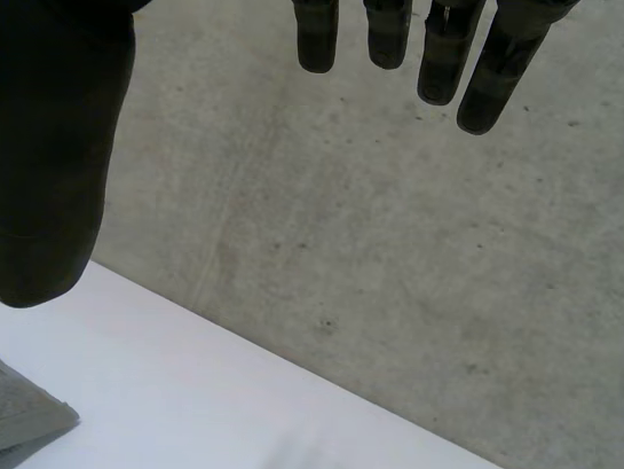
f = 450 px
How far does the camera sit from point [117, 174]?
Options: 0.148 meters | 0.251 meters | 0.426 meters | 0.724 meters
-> 0.724 meters
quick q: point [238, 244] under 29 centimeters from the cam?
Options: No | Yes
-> No
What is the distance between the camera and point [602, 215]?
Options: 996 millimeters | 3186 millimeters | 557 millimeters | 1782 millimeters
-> 557 millimeters
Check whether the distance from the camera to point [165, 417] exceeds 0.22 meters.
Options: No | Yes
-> Yes
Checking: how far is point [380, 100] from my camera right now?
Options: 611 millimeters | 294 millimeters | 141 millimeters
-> 611 millimeters
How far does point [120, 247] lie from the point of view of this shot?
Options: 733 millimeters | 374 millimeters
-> 733 millimeters
